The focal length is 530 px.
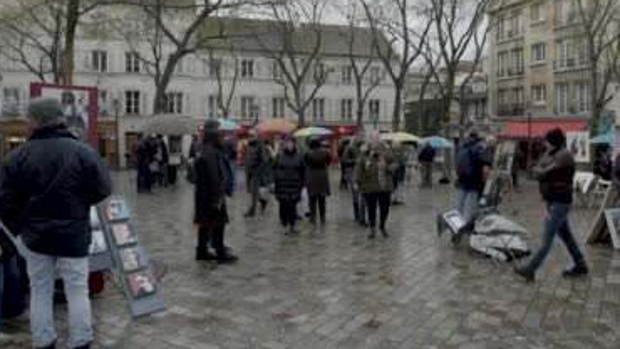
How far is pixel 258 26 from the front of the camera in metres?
38.4

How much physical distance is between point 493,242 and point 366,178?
231 centimetres

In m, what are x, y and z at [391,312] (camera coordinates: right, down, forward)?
(0.77, 1.28, 5.10)

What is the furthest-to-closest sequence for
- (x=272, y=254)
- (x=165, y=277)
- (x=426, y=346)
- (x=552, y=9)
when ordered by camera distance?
(x=552, y=9)
(x=272, y=254)
(x=165, y=277)
(x=426, y=346)

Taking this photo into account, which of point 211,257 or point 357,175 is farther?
point 357,175

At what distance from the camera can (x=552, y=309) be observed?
518 centimetres

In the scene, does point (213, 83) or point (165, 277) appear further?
point (213, 83)

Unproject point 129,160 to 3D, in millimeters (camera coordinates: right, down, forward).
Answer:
(-11225, -955, 33723)

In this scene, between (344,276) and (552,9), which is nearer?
(344,276)

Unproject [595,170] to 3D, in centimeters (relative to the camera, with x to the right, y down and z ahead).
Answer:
(1095, -18, 2015)

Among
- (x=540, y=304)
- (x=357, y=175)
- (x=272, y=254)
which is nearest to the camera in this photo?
(x=540, y=304)

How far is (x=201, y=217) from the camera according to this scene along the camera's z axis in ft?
22.6

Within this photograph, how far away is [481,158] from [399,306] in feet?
12.8

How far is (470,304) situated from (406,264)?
1.79 metres

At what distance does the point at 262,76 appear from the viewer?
4404 cm

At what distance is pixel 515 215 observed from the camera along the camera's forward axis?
12.1 metres

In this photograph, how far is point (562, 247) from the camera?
8.09 meters

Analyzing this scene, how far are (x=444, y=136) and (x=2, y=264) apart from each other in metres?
20.6

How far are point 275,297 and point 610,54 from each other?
23042 millimetres

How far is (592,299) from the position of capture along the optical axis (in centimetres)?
548

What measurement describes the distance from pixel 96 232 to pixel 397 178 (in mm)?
9859

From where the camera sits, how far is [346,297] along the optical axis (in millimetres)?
5583

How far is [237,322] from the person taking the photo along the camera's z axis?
4812 mm
